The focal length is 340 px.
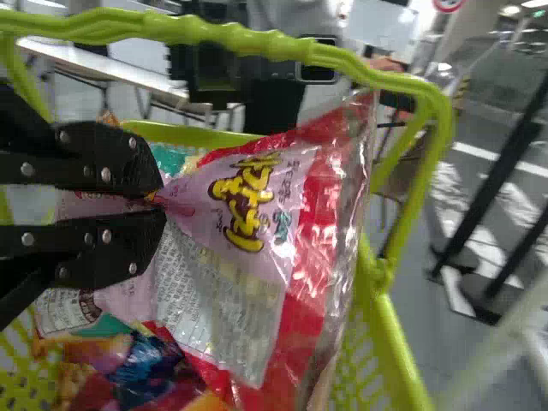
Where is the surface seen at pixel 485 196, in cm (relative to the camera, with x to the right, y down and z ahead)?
(104.2, -3.5, 167.7)

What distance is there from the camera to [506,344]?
0.726 ft

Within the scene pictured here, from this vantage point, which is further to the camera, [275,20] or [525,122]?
[525,122]

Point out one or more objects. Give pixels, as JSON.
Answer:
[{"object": "snack bag", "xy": [274, 205]}]

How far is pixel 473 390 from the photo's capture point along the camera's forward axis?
0.793 ft

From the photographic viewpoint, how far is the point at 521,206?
10.223 feet

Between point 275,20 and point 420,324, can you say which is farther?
point 420,324

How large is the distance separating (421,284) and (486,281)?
1.366ft

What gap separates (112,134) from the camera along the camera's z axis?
5.30 inches

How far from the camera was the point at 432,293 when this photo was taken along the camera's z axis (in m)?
1.745

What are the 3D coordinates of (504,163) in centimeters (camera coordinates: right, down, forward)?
(108.0, -18.9, 159.2)

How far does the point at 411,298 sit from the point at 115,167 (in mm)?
1778

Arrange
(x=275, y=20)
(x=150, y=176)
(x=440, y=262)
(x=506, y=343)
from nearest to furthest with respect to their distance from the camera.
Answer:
(x=150, y=176) < (x=506, y=343) < (x=275, y=20) < (x=440, y=262)

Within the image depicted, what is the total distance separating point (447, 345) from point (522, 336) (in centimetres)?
149.7

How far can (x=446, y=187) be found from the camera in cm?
309.9

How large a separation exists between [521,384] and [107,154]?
183.4 cm

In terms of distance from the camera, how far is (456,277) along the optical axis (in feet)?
6.201

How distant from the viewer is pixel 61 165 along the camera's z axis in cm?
11.4
